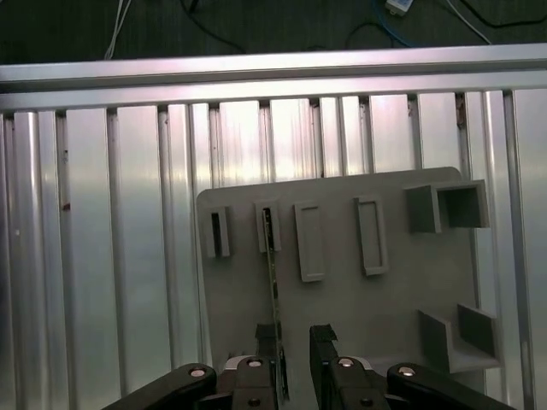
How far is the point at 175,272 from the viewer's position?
262mm

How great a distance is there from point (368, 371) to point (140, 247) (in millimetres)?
200

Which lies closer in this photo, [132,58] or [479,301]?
[479,301]

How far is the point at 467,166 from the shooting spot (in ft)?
0.901

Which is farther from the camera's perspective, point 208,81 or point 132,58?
point 132,58

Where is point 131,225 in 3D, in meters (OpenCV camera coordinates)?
(-0.109, 0.012, 0.262)

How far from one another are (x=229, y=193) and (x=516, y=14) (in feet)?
4.636

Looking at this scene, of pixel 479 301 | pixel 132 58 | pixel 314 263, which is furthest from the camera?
pixel 132 58

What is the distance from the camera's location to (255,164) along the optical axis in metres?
0.266

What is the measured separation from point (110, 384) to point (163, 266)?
9.9cm

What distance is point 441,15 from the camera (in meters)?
1.137

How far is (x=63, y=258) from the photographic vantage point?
25.9 cm

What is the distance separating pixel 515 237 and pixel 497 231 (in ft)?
0.053

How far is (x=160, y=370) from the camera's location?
25.8 cm

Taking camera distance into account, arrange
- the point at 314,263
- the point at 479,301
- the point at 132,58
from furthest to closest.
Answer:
the point at 132,58 → the point at 479,301 → the point at 314,263

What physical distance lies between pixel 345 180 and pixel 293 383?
0.158 meters

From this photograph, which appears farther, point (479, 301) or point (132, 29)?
point (132, 29)

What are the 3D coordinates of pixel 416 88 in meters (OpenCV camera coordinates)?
(0.116, -0.098, 0.271)

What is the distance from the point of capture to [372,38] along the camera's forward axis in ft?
3.686

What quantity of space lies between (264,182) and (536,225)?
22.3 cm

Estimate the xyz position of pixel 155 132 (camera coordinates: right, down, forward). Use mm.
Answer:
(-91, -60, 264)

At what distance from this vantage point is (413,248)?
0.854ft

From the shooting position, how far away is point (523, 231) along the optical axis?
10.69 inches
